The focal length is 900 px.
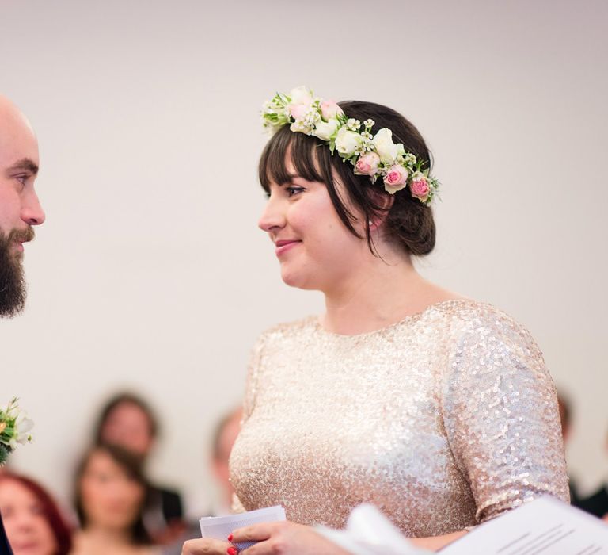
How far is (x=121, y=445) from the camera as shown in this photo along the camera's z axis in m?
4.30

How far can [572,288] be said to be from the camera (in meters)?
4.66

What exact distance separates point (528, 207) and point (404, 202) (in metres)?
2.30

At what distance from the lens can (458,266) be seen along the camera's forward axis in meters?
4.65

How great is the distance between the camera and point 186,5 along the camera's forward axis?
14.8ft

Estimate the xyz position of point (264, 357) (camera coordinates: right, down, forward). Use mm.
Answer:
(-121, 244, 2734)

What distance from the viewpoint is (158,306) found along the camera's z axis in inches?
174

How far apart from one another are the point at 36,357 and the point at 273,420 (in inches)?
84.1

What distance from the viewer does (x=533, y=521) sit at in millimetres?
1507

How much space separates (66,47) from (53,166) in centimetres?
57

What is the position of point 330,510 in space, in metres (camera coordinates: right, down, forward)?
(0.07, 0.59, 2.28)

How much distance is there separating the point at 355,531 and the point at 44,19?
3.73 metres

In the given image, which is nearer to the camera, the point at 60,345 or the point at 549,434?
the point at 549,434

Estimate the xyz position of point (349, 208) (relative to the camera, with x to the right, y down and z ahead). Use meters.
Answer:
(0.12, -0.19, 2.44)

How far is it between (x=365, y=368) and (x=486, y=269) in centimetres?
238

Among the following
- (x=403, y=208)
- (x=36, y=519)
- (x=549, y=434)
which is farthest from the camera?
(x=36, y=519)

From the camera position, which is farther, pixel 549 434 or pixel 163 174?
pixel 163 174

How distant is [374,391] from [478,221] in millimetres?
2489

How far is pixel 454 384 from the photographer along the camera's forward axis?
2166 millimetres

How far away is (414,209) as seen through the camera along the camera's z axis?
2.53 metres

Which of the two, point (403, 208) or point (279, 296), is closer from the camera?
point (403, 208)

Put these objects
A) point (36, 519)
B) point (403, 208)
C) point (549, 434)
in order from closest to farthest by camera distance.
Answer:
point (549, 434), point (403, 208), point (36, 519)

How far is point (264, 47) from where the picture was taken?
457cm
